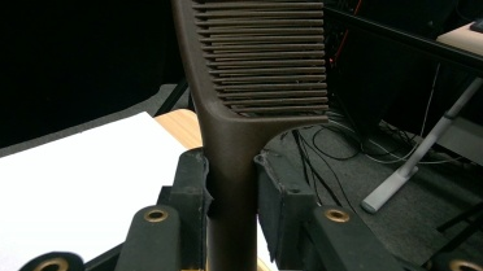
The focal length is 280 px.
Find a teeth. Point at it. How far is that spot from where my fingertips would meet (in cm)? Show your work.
Where the fingertips would meet: pixel (229, 171), depth ≈ 11.2 cm
Teeth: pixel (261, 38), depth ≈ 9.4 cm
Ahead = object depth - fingertip depth = 9.4 - 11.2 = -1.8 cm
Right of the fingertips ≈ 0.9 cm
Down from the fingertips ≈ -4.6 cm
Total distance = sqrt(ahead^2 + right^2 + down^2) = sqrt((-1.8)^2 + 0.9^2 + (-4.6)^2) = 5.0 cm
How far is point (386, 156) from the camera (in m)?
1.566
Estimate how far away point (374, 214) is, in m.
1.249
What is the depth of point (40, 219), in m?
0.331
